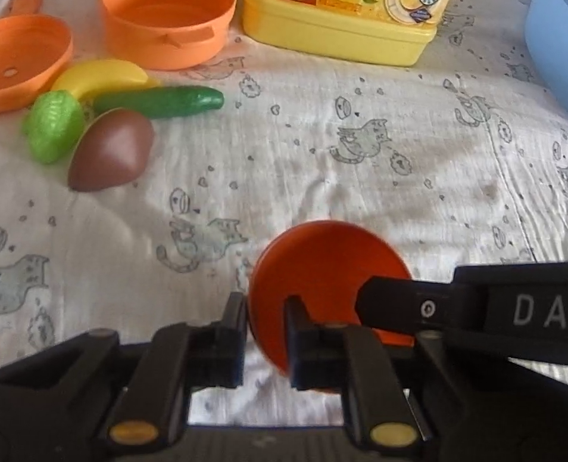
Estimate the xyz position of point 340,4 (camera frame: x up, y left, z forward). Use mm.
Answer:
(149, -39, 264)

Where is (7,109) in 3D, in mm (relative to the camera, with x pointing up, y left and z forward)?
(68, 161, 215)

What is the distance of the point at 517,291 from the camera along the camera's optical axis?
3.06 inches

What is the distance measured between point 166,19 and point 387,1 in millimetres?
155

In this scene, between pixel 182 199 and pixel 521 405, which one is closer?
pixel 521 405

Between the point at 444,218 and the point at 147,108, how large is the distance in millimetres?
181

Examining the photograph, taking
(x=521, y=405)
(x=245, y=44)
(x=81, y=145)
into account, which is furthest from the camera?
(x=245, y=44)

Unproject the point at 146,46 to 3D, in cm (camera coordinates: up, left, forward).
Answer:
(10.9, 8.2, 23.9)

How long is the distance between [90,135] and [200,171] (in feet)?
0.200

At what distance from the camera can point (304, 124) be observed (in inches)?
10.38

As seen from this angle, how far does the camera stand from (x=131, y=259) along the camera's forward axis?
0.196 meters

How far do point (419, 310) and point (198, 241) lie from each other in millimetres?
122

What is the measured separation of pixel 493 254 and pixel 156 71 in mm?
235

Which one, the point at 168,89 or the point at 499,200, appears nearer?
the point at 168,89

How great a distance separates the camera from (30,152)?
211 millimetres

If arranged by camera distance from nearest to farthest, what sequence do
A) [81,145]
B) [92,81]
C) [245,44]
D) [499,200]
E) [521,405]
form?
1. [521,405]
2. [81,145]
3. [92,81]
4. [499,200]
5. [245,44]

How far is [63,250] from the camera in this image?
19.1 cm

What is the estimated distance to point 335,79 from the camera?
0.280 meters

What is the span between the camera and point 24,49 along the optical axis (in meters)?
0.242

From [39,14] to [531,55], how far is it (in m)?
0.439

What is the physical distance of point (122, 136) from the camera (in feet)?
0.678

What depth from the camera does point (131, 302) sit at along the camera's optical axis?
0.611 feet

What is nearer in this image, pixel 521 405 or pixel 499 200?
pixel 521 405
